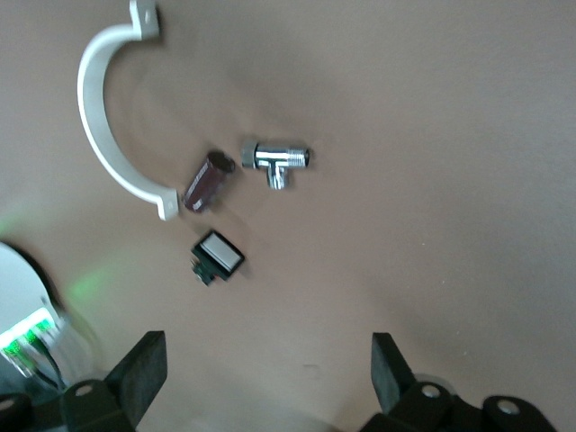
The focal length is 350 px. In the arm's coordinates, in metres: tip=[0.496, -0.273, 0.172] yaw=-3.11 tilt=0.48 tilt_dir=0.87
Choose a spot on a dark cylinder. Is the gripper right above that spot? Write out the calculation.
Dark cylinder: at (210, 181)
Going straight down, the gripper lands at: (343, 208)
Error right in the image ≈ -0.121 m
Error up in the image ≈ 0.023 m
Image right, in the arm's axes = (cos(yaw), sin(yaw)) = (cos(-3.11), sin(-3.11)) = (-1.000, -0.032)
Image up, in the arm's axes = (-sin(yaw), cos(yaw)) = (0.032, -1.000)
Move = error right * image right + error up * image up = -0.121 * (-1.000, -0.032) + 0.023 * (0.032, -1.000) = (0.122, -0.019) m
Goal = tip + move = (0.496, -0.273) + (0.122, -0.019) = (0.618, -0.292) m
Length of the move = sqrt(0.122^2 + (-0.019)^2) = 0.123 m
Lined up (within 0.02 m)? 0.123 >= 0.02, so no
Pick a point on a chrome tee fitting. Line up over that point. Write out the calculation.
Chrome tee fitting: at (275, 160)
Going straight down, the gripper lands at: (343, 208)
Error right in the image ≈ -0.058 m
Error up in the image ≈ 0.045 m
Image right, in the arm's axes = (cos(yaw), sin(yaw)) = (cos(-3.11), sin(-3.11)) = (-1.000, -0.032)
Image up, in the arm's axes = (-sin(yaw), cos(yaw)) = (0.032, -1.000)
Move = error right * image right + error up * image up = -0.058 * (-1.000, -0.032) + 0.045 * (0.032, -1.000) = (0.059, -0.043) m
Goal = tip + move = (0.496, -0.273) + (0.059, -0.043) = (0.555, -0.316) m
Length of the move = sqrt(0.059^2 + (-0.043)^2) = 0.073 m
Lined up before moving (within 0.02 m)? 0.073 >= 0.02, so no
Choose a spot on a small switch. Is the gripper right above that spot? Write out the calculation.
Small switch: at (217, 256)
Going straight down, the gripper lands at: (343, 208)
Error right in the image ≈ -0.126 m
Error up in the image ≈ -0.060 m
Image right, in the arm's axes = (cos(yaw), sin(yaw)) = (cos(-3.11), sin(-3.11)) = (-1.000, -0.032)
Image up, in the arm's axes = (-sin(yaw), cos(yaw)) = (0.032, -1.000)
Move = error right * image right + error up * image up = -0.126 * (-1.000, -0.032) + (-0.060) * (0.032, -1.000) = (0.124, 0.064) m
Goal = tip + move = (0.496, -0.273) + (0.124, 0.064) = (0.620, -0.209) m
Length of the move = sqrt(0.124^2 + 0.064^2) = 0.140 m
Lined up (within 0.02 m)? 0.140 >= 0.02, so no
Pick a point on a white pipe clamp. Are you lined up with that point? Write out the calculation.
White pipe clamp: at (103, 136)
Going straight down, the gripper lands at: (343, 208)
Error right in the image ≈ -0.256 m
Error up in the image ≈ 0.055 m
Image right, in the arm's axes = (cos(yaw), sin(yaw)) = (cos(-3.11), sin(-3.11)) = (-1.000, -0.032)
Image up, in the arm's axes = (-sin(yaw), cos(yaw)) = (0.032, -1.000)
Move = error right * image right + error up * image up = -0.256 * (-1.000, -0.032) + 0.055 * (0.032, -1.000) = (0.258, -0.047) m
Goal = tip + move = (0.496, -0.273) + (0.258, -0.047) = (0.754, -0.320) m
Length of the move = sqrt(0.258^2 + (-0.047)^2) = 0.262 m
Lined up (within 0.02 m)? 0.262 >= 0.02, so no
